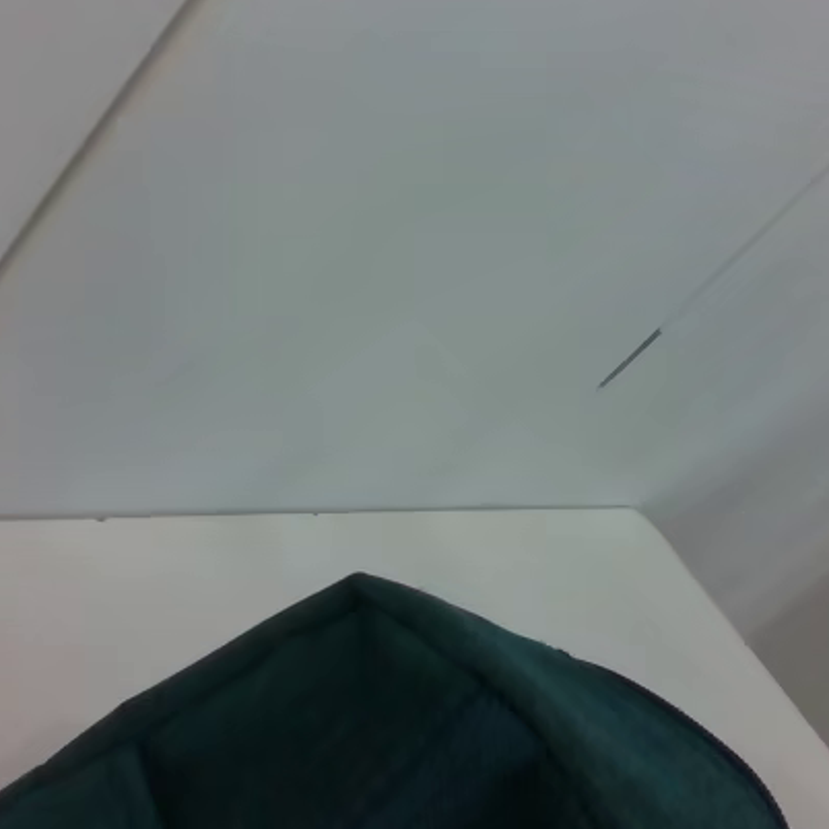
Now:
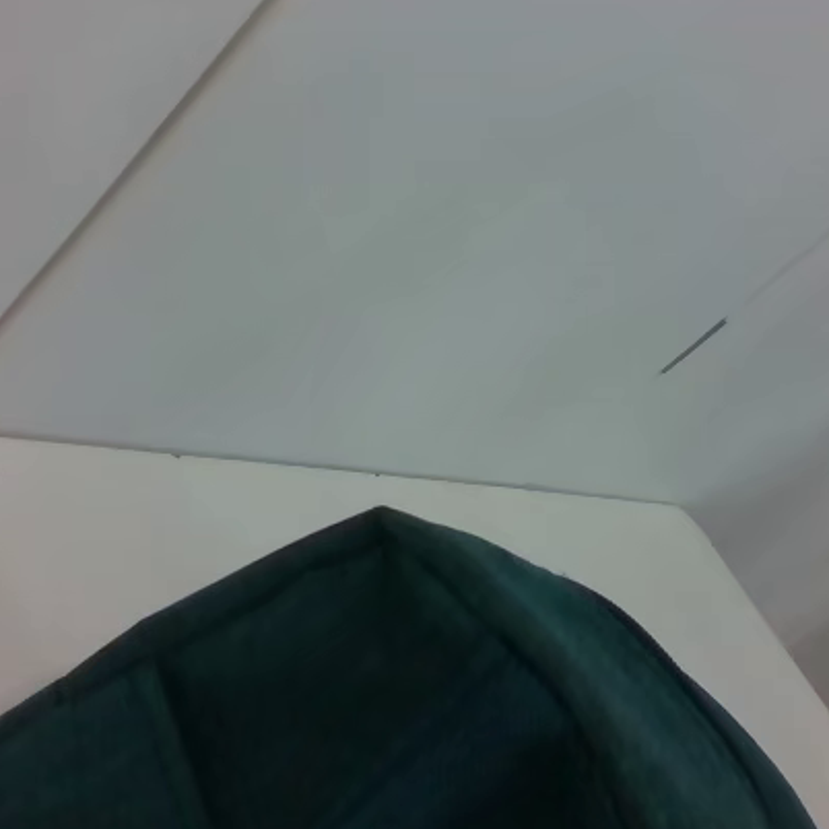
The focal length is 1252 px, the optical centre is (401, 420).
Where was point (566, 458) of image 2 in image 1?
[512, 476]
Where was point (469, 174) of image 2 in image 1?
[379, 219]
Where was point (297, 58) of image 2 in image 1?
[184, 126]
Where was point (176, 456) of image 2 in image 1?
[103, 518]
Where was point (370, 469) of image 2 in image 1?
[310, 508]
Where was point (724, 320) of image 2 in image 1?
[660, 331]
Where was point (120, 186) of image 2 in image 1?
[9, 267]
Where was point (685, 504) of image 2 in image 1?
[639, 505]
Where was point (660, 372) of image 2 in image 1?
[600, 386]
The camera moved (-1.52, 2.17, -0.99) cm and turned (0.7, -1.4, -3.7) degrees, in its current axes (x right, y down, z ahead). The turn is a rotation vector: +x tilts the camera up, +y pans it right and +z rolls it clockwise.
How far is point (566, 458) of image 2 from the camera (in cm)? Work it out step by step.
Match in image 1: (512, 476)
Lens distortion: small
With the camera's turn undone = (512, 476) rotated by (-0.7, 1.4, 3.7) degrees = (539, 500)
Disparity in y = 500 - 458 = 42 px
Pixels from centre = 500 - 420 = 80 px
Depth = (focal length · move down - pixels from centre · move ahead) / disparity = (1252 · 2.17 - 80 · (-0.99)) / 42 = (2716.84 - (-79.2)) / 42 = 2796.04 / 42 = 66.6 cm
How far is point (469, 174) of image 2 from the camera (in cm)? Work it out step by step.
Match in image 1: (379, 219)
Lens distortion: small
With the camera's turn undone = (379, 219) rotated by (-0.7, 1.4, 3.7) degrees = (422, 235)
Disparity in y = 235 - 174 = 61 px
Pixels from centre = 235 - 420 = -185 px
Depth = (focal length · move down - pixels from centre · move ahead) / disparity = (1252 · 2.17 - (-185) · (-0.99)) / 61 = (2716.84 - 183.15) / 61 = 2533.69 / 61 = 41.5 cm
